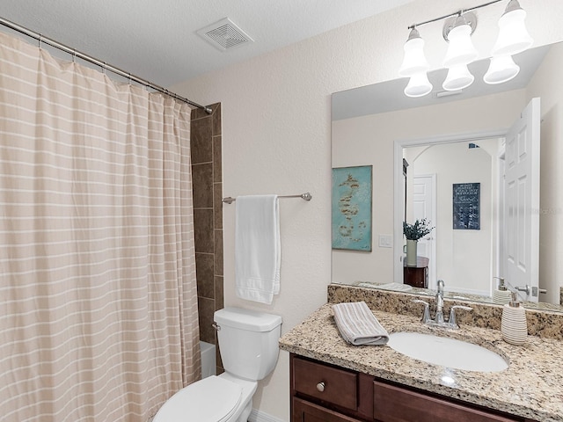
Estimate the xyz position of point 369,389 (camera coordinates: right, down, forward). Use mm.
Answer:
(294, 592, 975)

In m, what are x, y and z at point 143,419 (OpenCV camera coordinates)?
(-0.74, 1.12, 1.58)

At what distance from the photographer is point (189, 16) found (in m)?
1.47

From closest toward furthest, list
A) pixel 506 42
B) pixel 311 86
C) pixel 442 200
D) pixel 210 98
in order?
pixel 506 42 → pixel 442 200 → pixel 311 86 → pixel 210 98

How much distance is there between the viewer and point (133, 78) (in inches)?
62.9

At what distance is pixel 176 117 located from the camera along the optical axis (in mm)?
1896

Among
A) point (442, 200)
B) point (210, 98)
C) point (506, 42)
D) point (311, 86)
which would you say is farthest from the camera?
point (210, 98)

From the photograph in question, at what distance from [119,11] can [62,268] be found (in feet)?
4.11

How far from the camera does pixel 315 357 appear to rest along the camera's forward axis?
1058 millimetres

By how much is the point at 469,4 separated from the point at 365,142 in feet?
2.35

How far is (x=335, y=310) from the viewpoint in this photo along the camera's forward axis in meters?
1.34

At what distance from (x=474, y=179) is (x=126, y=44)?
79.2 inches

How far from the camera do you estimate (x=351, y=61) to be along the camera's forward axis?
5.12 ft

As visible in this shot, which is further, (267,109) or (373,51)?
(267,109)

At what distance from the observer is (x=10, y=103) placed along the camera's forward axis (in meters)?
1.15

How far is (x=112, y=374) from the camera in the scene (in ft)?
4.90

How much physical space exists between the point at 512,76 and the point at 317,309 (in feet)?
4.68

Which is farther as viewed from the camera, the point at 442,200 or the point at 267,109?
the point at 267,109

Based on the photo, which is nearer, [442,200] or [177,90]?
[442,200]

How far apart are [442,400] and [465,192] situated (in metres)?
0.88

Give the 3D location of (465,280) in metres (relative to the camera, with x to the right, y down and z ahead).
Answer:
(0.84, 0.32, 1.34)

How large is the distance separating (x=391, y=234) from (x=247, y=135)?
1.09 meters

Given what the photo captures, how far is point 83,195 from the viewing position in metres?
1.40
